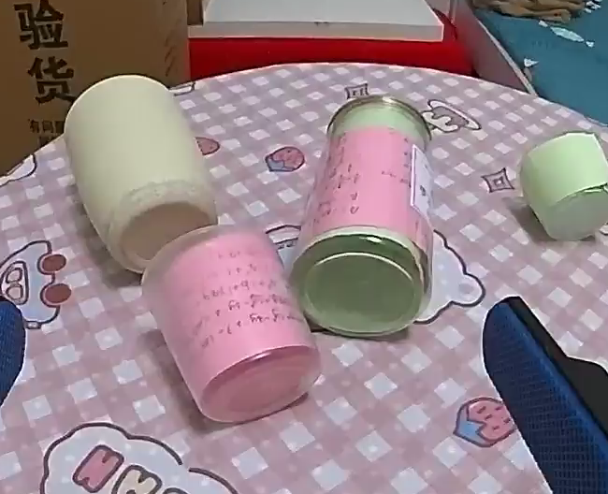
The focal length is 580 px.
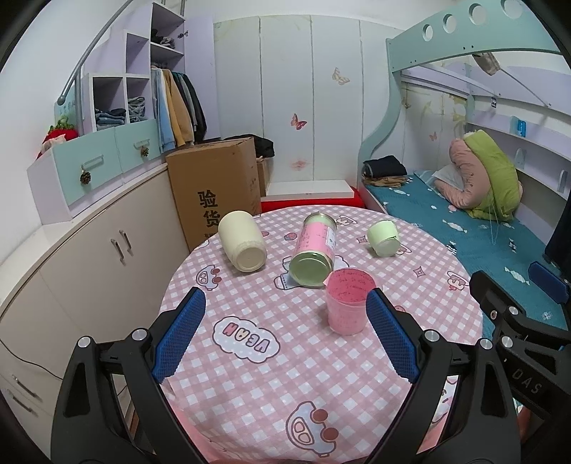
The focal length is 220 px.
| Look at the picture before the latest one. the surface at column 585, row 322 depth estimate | 12 inches. |
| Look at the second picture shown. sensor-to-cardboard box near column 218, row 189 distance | 43 inches. |
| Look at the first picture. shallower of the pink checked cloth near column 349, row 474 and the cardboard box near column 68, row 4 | The pink checked cloth. |
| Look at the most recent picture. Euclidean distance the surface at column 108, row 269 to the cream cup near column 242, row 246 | 27 inches. |
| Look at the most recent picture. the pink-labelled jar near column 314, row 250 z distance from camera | 12 inches. |
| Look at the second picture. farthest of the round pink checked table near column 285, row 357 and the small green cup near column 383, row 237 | The small green cup. |
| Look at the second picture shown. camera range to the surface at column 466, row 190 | 42 inches. |
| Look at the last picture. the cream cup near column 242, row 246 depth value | 14 inches. |
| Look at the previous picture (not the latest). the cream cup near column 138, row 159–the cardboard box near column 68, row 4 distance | 32 inches. |
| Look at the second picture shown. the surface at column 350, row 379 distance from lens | 8 inches. |
